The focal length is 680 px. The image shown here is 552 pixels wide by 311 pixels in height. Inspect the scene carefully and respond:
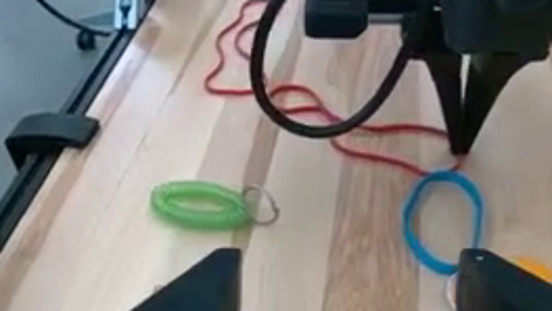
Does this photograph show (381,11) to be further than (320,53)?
No

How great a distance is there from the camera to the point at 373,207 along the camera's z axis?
0.379m

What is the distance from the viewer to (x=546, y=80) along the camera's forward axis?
45.1 cm

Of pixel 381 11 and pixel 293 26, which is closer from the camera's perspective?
pixel 381 11

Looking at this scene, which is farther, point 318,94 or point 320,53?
point 320,53

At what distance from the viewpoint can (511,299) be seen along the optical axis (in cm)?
8.4

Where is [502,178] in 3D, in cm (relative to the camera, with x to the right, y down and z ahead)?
(12.9, 1.3, 38.5)

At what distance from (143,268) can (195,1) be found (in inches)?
12.10

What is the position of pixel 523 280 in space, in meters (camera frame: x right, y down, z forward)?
(0.033, 0.017, 0.090)

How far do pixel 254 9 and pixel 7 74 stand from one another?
1.858 m

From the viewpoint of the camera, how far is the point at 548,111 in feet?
1.396

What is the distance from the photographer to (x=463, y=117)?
38.8cm

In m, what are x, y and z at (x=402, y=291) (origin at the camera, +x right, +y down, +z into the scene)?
(0.062, 0.066, 0.332)

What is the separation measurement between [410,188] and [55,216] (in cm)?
20.8

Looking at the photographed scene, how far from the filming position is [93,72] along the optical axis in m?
0.523

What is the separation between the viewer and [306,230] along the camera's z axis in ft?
1.216

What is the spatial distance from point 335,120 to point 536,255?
15.6cm

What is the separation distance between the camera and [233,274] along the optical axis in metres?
0.095

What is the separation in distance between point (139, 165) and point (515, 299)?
366mm

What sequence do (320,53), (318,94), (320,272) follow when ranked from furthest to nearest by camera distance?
(320,53)
(318,94)
(320,272)

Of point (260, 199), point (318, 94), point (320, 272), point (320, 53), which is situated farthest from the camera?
point (320, 53)

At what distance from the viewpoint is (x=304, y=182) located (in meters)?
0.401

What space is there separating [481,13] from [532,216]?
0.122 metres
